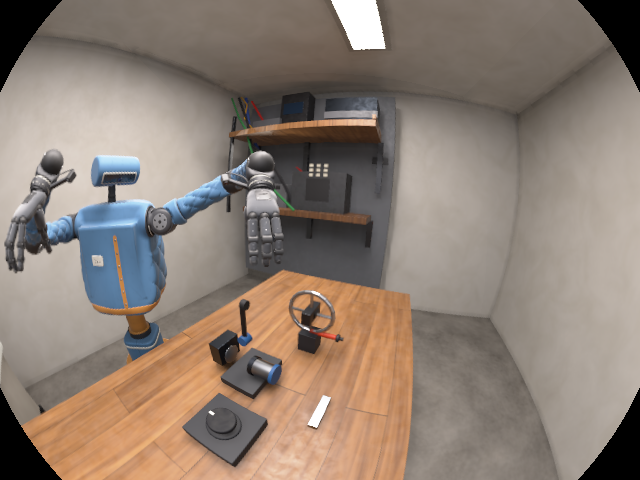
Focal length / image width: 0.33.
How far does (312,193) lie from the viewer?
2.183 metres

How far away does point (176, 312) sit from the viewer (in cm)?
204.3

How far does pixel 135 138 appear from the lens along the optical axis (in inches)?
51.57

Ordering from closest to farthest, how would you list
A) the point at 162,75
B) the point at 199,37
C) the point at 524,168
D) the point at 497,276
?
the point at 199,37 → the point at 162,75 → the point at 524,168 → the point at 497,276

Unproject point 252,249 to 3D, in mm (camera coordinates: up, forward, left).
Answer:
(-18, 382, 126)

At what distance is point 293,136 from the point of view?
6.904 ft

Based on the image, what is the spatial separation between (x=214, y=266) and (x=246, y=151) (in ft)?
5.842

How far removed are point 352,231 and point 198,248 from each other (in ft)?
6.307

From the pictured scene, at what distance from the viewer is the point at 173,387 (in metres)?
0.481

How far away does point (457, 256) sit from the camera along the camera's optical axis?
2.287 meters

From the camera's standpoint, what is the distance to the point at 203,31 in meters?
0.966

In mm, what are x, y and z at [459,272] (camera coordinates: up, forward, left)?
(-418, 2307, -1796)

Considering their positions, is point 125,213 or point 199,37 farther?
point 199,37

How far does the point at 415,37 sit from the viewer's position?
1.042 metres

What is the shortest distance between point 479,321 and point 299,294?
9.147 feet

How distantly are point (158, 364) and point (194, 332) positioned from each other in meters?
0.258

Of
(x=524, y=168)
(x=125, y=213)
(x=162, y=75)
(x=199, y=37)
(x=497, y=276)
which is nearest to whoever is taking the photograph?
(x=125, y=213)

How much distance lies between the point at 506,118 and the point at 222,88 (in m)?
3.791

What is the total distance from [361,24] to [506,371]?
3.315m

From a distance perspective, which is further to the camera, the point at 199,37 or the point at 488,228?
the point at 488,228

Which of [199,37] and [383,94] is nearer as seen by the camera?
[199,37]

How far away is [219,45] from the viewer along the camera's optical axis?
122.8 cm

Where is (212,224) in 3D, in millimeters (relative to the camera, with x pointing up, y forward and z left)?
(206, 2572, 1429)
